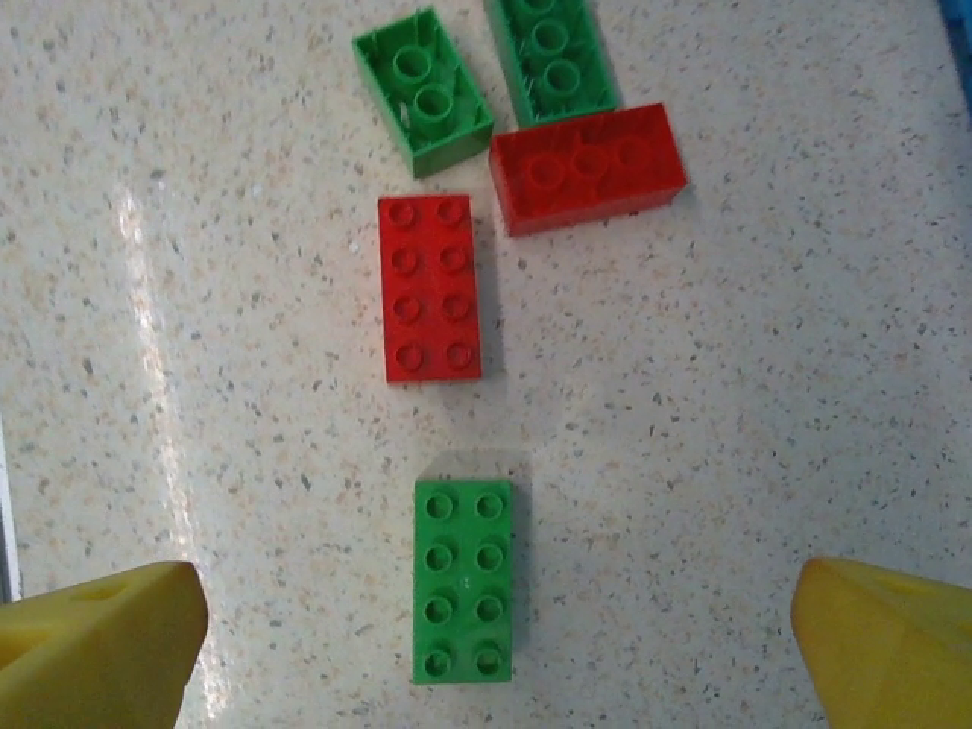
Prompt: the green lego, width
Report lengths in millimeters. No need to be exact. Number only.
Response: 31

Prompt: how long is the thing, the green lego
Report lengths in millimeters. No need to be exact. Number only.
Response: 64

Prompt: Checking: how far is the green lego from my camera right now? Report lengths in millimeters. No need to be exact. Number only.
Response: 190

